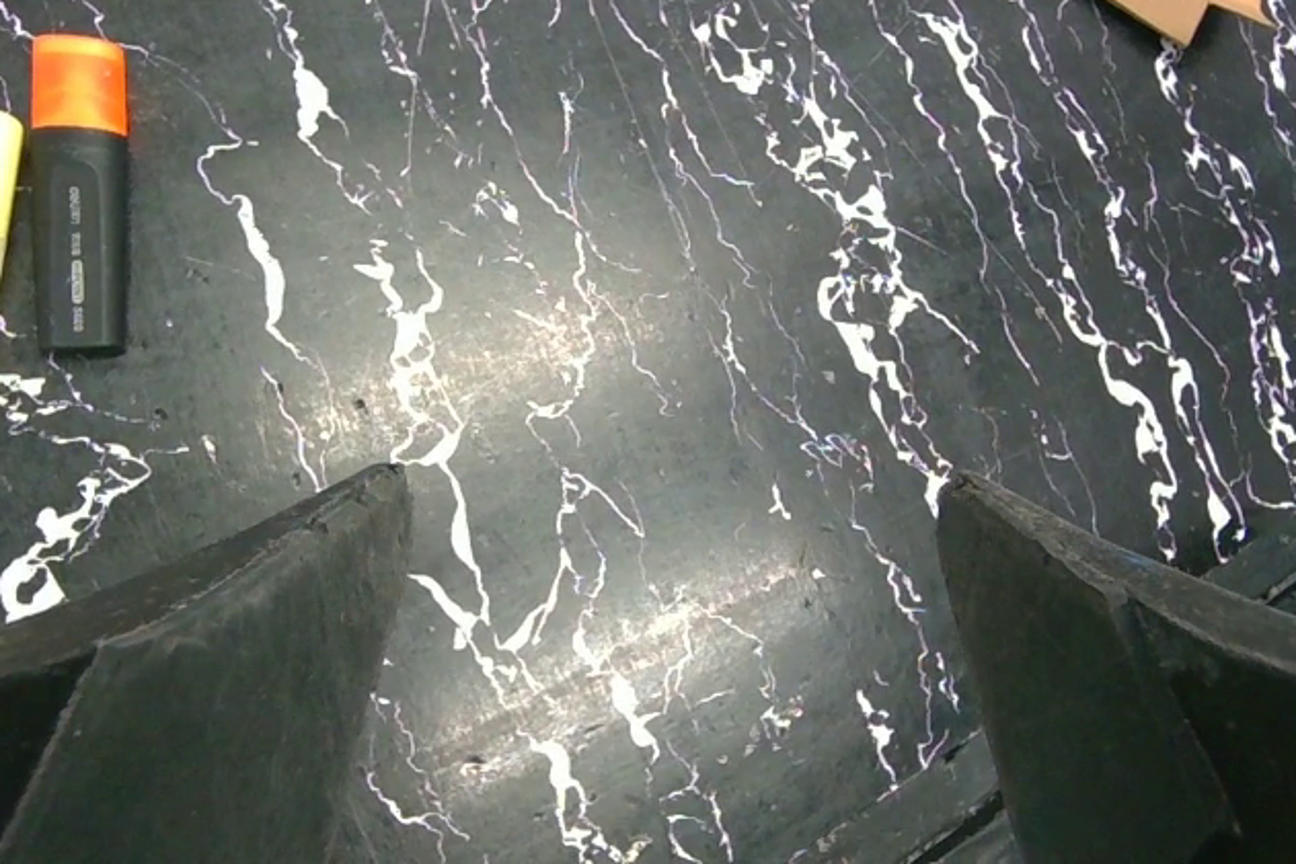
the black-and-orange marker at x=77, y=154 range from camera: 11 inches
